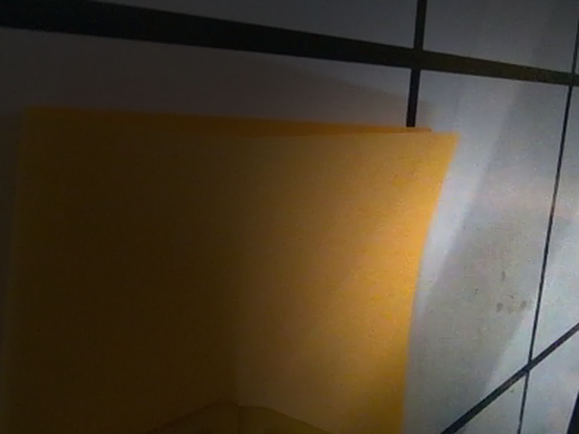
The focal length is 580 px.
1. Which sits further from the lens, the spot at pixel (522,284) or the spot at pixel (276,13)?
the spot at pixel (522,284)
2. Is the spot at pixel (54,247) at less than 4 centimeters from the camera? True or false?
false
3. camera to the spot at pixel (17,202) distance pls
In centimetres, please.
6.1 centimeters
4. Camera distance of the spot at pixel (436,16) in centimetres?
12.4 centimeters
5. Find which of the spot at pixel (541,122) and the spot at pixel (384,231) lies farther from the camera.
the spot at pixel (541,122)
